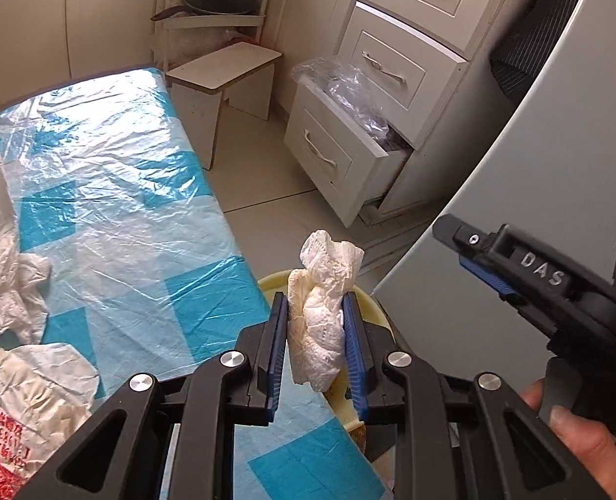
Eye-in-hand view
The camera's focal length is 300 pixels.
**Which has more distance from the camera: the spot at (x=180, y=235) or the spot at (x=100, y=379)?**
The spot at (x=180, y=235)

**Which has more distance from the camera: the spot at (x=181, y=346) or the spot at (x=262, y=129)?**
The spot at (x=262, y=129)

**Which has more distance from the camera: the spot at (x=155, y=391) or the spot at (x=232, y=100)?**
The spot at (x=232, y=100)

